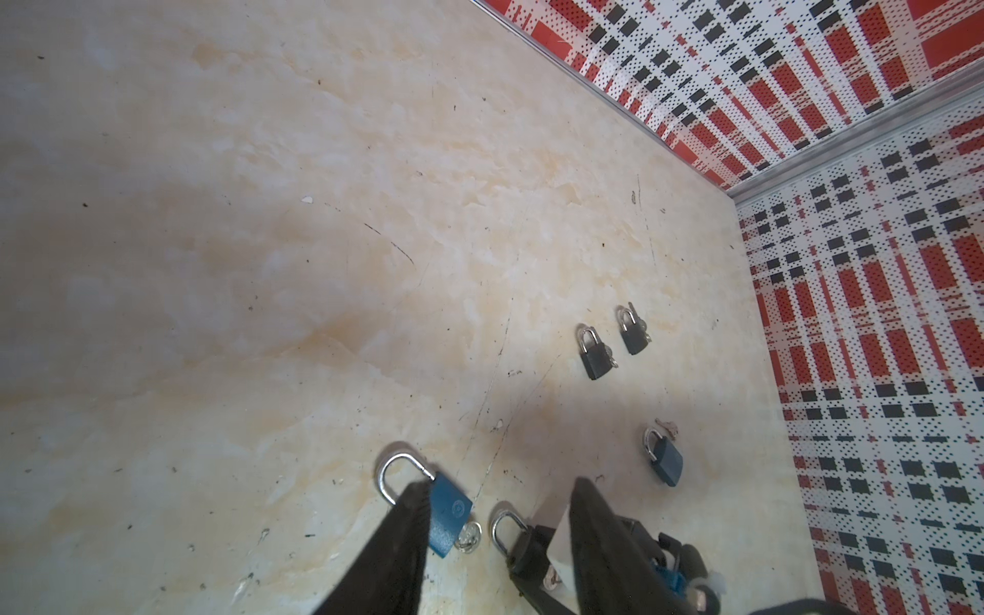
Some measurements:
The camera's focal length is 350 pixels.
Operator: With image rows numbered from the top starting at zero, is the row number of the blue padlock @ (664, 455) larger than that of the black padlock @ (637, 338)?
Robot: yes
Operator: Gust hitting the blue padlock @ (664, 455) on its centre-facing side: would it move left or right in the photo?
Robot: right
